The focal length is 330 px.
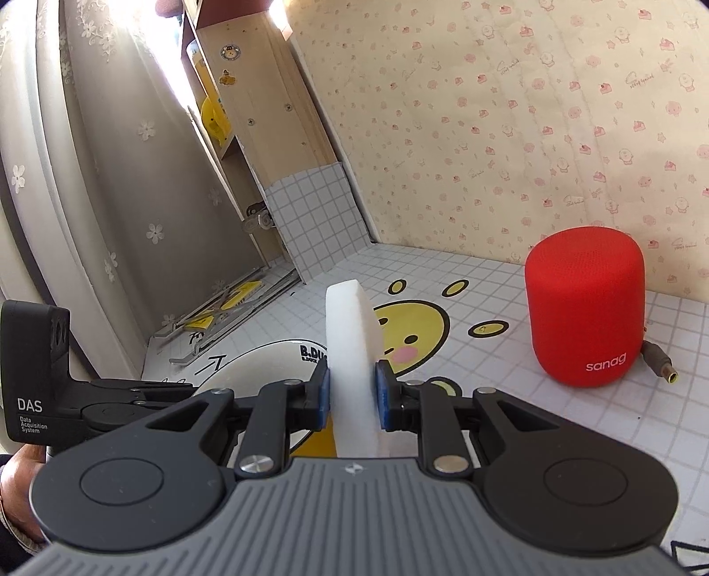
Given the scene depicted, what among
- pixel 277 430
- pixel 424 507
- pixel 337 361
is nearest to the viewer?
pixel 424 507

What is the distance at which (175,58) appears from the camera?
49.5 cm

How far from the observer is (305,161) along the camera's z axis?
0.47m

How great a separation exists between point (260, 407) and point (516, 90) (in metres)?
0.28

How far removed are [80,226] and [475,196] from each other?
539 mm

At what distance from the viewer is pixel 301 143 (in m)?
0.46

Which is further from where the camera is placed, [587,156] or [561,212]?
[561,212]

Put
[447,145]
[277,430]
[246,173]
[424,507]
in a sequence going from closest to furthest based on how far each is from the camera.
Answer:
[424,507], [277,430], [447,145], [246,173]

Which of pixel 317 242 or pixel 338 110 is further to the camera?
pixel 317 242

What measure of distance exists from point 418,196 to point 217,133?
0.41 meters

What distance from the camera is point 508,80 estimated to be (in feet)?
0.69

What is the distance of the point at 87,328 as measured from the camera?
0.34 m

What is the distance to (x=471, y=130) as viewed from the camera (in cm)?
27.7

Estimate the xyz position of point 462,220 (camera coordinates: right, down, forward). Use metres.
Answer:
(0.125, -0.080, 0.368)

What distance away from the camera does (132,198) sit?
1.612 ft

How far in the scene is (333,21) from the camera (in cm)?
31.5

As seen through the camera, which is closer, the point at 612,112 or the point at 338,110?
the point at 612,112

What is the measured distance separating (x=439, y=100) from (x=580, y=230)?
0.19m

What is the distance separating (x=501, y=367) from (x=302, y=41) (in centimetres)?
48.4

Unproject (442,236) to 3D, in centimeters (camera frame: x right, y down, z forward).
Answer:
(11.2, -6.8, 41.2)

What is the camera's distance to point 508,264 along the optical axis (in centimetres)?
33.2

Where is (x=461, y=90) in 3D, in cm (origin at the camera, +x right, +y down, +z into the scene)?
(9.7, -18.2, 25.3)

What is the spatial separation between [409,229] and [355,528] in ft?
1.46
